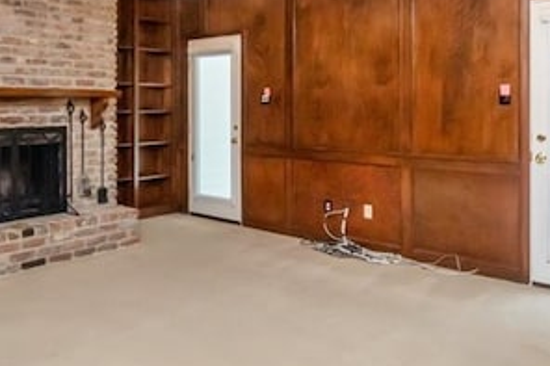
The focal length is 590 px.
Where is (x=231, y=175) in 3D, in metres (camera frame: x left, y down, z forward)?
(0.51, -0.10, 6.65)

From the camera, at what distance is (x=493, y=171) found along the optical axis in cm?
474

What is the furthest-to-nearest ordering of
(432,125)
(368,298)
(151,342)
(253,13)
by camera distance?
1. (253,13)
2. (432,125)
3. (368,298)
4. (151,342)

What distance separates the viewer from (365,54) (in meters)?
5.39

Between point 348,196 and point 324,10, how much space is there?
1.79m

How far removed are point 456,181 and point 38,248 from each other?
344 centimetres

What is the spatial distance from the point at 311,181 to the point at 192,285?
6.43ft

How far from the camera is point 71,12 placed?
206 inches

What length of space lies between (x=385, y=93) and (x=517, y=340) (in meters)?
2.41

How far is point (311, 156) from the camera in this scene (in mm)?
5899

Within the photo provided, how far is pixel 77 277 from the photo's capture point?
14.8 ft

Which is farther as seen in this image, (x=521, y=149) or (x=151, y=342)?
(x=521, y=149)

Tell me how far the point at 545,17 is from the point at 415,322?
7.86 ft

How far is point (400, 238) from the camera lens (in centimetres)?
535

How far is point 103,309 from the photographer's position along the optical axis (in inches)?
152

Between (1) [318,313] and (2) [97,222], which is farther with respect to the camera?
(2) [97,222]

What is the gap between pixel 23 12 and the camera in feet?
15.9

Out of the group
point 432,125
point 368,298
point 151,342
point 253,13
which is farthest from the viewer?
point 253,13

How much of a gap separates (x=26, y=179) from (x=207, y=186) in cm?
231

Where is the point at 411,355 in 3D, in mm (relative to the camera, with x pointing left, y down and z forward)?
(-712, 907, 3338)

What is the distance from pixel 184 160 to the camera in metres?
7.04

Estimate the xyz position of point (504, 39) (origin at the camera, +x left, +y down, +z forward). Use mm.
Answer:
(-1721, -1096, 4575)
